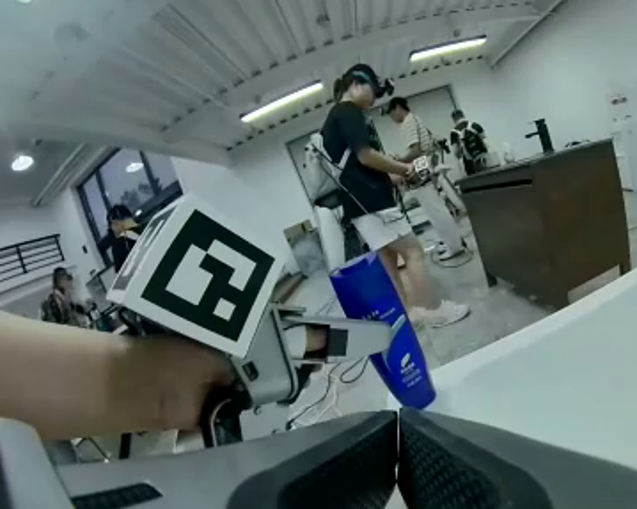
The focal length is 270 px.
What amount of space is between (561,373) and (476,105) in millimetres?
5652

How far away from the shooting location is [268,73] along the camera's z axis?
320.5 cm

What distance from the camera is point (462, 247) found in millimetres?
2381

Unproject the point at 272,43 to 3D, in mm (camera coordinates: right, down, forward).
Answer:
(-635, -2326, 2698)

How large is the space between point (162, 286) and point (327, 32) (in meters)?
3.683

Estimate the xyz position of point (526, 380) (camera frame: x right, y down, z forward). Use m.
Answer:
(0.227, 0.144, 0.221)

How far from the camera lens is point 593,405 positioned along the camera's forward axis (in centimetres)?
15.1

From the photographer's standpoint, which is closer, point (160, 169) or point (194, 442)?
point (194, 442)

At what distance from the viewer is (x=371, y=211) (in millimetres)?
1341

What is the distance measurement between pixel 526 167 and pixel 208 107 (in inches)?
151.13

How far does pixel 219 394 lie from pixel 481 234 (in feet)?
5.230

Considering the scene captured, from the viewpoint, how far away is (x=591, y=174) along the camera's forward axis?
26.35 inches

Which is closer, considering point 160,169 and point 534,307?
point 534,307

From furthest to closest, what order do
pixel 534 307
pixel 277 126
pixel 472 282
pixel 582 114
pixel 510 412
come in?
pixel 277 126
pixel 582 114
pixel 472 282
pixel 534 307
pixel 510 412

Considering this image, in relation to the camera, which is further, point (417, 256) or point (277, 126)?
point (277, 126)

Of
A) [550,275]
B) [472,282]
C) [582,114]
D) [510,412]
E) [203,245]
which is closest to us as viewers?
[203,245]

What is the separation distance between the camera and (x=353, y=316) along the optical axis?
247mm

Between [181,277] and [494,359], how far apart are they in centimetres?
32.4

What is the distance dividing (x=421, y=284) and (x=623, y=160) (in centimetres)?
314.6

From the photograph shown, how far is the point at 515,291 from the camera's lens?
130.1 centimetres

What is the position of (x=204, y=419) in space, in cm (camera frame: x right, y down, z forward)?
(-7.3, 9.5, 14.6)

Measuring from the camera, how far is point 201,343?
0.435ft

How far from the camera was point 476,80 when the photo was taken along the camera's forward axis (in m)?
4.095
